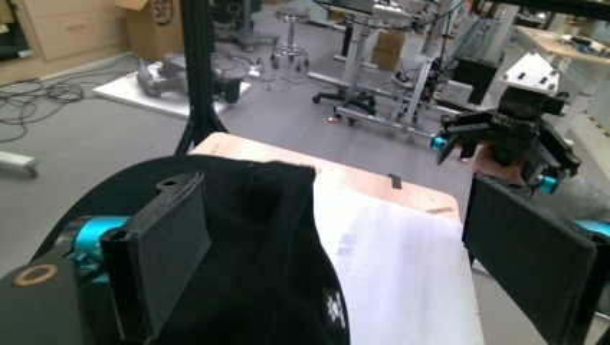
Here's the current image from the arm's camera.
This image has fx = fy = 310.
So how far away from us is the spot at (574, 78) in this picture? I'd estimate 244 cm.
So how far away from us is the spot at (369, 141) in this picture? I'd estimate 209 cm.
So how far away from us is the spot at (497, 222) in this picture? I'd estimate 9 cm.
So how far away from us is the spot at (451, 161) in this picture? I'd estimate 201 cm.
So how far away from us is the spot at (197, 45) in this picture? I'd estimate 122 cm.
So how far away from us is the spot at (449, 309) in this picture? I'd estimate 45 cm.
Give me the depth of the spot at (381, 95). Looks like 259 cm.
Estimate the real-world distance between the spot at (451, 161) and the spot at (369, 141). My estimate is 54 cm.
